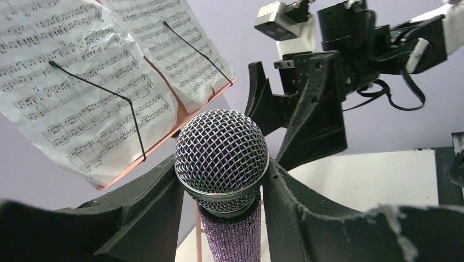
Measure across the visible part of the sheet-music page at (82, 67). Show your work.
Actual size: about 20.4 cm
Endpoints: (16, 126), (124, 31)
Size in the image = sqrt((124 - 16)^2 + (126 - 31)^2) = 144 px
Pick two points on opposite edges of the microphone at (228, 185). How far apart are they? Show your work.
Actual size: about 3.7 cm
Endpoints: (182, 185), (260, 185)
Size in the image = 260 - 182 = 78 px
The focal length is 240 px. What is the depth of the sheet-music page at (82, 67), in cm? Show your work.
Depth = focal length * actual size / size in the image = 240 * 20.4 / 144 = 34.0 cm
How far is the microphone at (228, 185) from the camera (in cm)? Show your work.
Depth = focal length * actual size / size in the image = 240 * 3.7 / 78 = 11.4 cm
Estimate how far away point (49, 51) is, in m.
0.318
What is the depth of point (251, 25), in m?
0.842
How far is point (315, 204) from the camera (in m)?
0.074
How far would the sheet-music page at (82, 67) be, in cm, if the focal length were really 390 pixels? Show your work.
Depth = focal length * actual size / size in the image = 390 * 20.4 / 144 = 55.2 cm
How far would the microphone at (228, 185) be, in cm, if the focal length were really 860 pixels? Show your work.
Depth = focal length * actual size / size in the image = 860 * 3.7 / 78 = 40.8 cm
